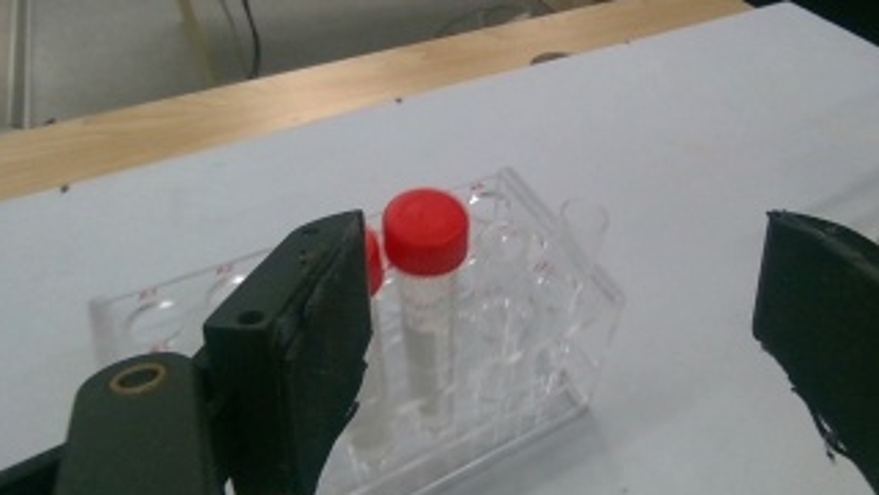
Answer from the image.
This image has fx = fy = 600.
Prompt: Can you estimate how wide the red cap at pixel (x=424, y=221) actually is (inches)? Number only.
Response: 0.8

